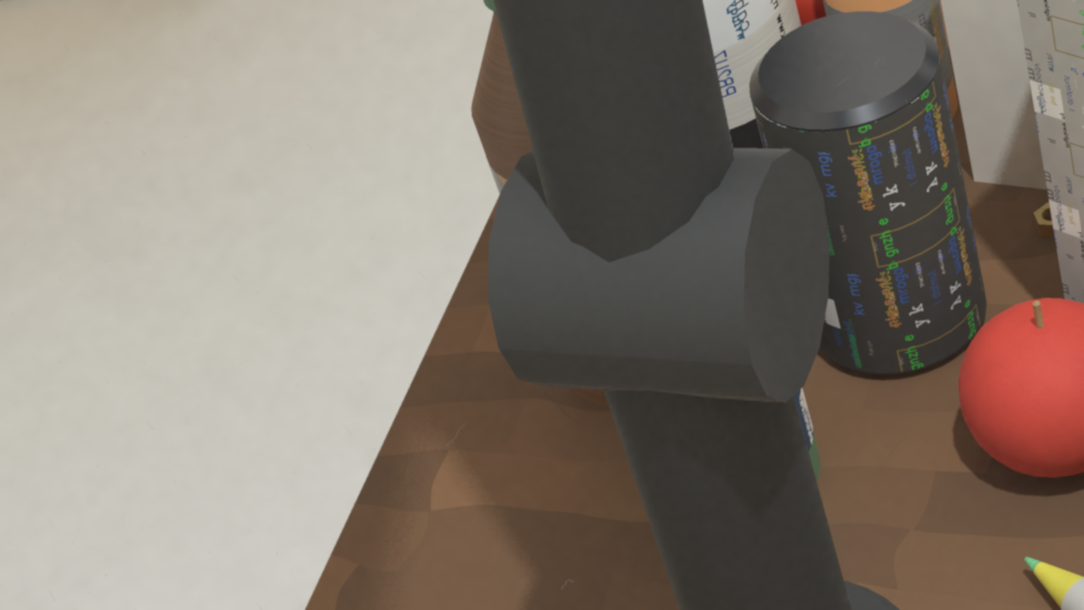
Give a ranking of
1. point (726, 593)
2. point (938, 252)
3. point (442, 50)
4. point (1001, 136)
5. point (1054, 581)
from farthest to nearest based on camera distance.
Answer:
1. point (442, 50)
2. point (1001, 136)
3. point (938, 252)
4. point (1054, 581)
5. point (726, 593)

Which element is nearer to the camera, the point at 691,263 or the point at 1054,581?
the point at 691,263

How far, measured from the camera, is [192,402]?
6.408ft

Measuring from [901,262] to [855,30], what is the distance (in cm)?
8.2

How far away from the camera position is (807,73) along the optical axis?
0.758m

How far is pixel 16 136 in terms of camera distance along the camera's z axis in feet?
7.812

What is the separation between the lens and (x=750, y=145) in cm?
89.3

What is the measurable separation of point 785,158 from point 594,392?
0.297 meters

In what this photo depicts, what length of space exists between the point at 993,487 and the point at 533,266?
0.266 m

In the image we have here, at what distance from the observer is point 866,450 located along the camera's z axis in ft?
2.583

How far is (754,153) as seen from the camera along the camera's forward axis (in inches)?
21.86

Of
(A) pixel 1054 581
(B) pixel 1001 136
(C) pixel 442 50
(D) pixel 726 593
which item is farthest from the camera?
(C) pixel 442 50

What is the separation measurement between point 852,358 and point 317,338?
1.206 metres

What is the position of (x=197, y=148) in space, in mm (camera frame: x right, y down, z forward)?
(-354, -161, 2266)

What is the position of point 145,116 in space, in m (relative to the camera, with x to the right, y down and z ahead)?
(-0.420, -0.200, 2.341)

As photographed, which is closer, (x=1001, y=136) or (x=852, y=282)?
(x=852, y=282)

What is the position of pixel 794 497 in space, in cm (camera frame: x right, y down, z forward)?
(6.9, 5.3, 60.6)

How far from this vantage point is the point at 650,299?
54.2 cm

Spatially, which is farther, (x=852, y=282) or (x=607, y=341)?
(x=852, y=282)

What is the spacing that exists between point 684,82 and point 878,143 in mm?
230

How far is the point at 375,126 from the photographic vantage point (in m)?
2.206

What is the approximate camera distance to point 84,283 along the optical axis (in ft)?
7.010

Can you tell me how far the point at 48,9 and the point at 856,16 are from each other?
1.947 meters
